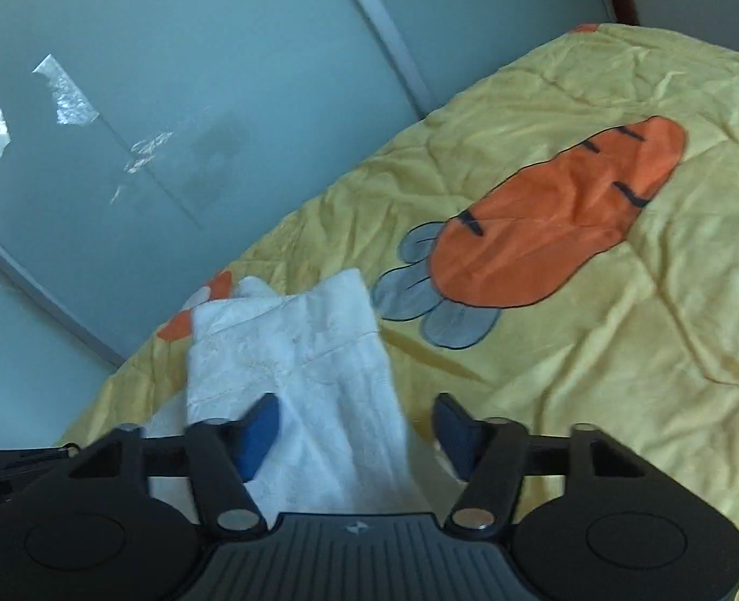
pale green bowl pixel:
Not in frame.
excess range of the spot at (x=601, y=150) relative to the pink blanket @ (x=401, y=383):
Not in the image.
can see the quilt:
Yes.
